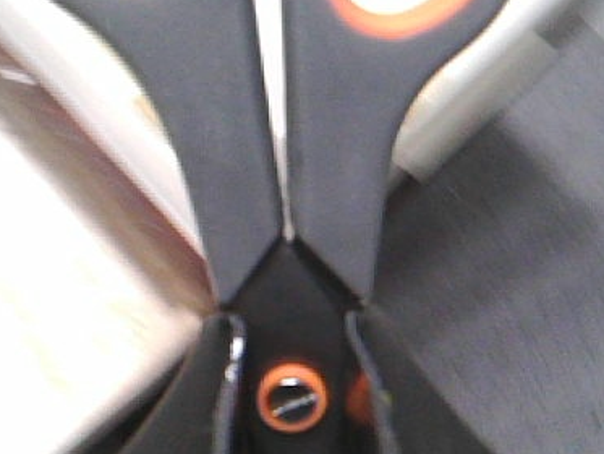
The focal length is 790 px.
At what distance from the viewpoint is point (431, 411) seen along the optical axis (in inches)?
3.50

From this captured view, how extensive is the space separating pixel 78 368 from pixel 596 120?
465mm

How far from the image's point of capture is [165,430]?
0.277 feet

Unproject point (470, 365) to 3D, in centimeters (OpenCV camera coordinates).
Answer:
(10.1, 8.2, 49.0)

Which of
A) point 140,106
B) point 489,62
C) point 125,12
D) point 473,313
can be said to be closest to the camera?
point 125,12

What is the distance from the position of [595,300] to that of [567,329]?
34 mm

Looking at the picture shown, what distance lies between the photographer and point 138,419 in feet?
0.981

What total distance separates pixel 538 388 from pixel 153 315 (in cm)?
28.3

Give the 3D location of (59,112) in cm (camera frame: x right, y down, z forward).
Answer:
(-10.3, -4.8, 33.0)

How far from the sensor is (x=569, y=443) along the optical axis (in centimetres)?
49.0

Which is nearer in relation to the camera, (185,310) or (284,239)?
(284,239)

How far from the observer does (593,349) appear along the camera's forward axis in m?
0.524

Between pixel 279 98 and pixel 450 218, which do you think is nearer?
pixel 279 98

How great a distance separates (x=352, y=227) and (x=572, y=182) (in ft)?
1.680

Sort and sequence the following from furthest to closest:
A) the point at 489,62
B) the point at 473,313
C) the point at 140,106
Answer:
the point at 473,313 > the point at 489,62 > the point at 140,106

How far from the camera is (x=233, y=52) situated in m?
0.097

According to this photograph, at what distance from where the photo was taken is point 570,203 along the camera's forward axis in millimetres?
571

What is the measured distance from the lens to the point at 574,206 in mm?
571

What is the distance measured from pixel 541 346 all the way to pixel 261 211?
0.444 metres

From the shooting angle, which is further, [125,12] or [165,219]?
[165,219]

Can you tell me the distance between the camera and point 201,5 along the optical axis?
94 millimetres

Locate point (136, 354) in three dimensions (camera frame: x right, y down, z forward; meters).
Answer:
(-0.062, 0.047, 0.301)

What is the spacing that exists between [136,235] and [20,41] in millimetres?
102
